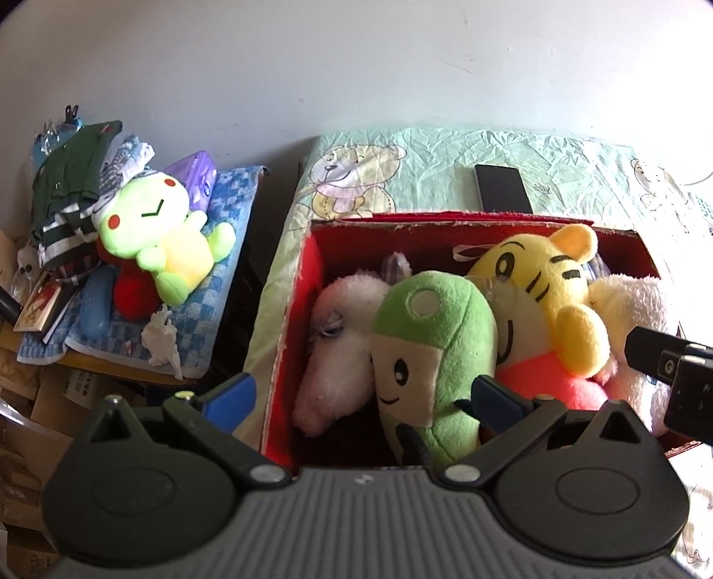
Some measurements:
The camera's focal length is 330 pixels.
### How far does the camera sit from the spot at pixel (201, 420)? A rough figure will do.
The camera is 0.08 m from the spot at pixel (201, 420).

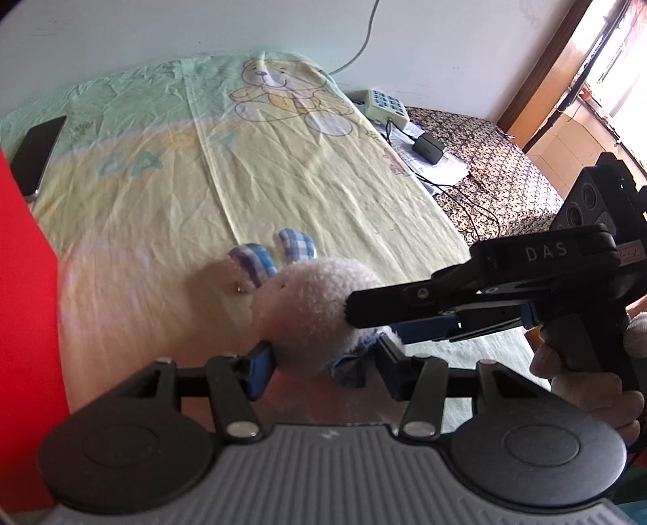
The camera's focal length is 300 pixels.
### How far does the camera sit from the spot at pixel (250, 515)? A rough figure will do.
The camera is 0.04 m from the spot at pixel (250, 515).

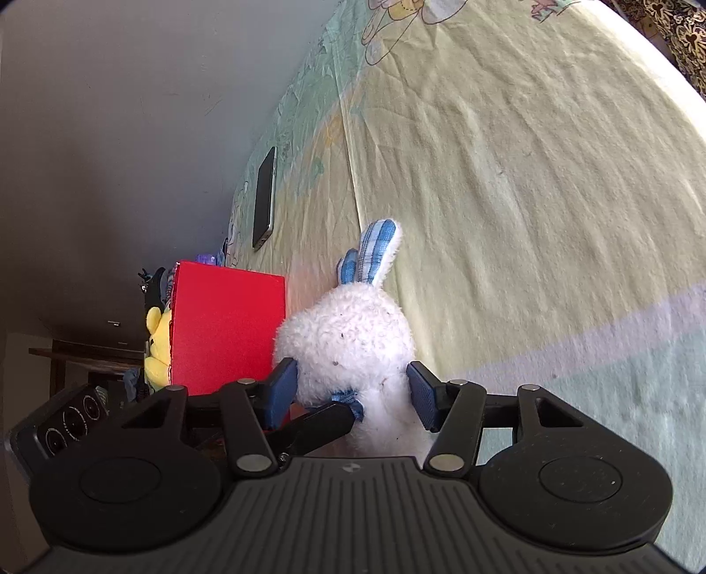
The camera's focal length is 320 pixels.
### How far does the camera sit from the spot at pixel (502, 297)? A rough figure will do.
The camera is 0.14 m from the spot at pixel (502, 297).

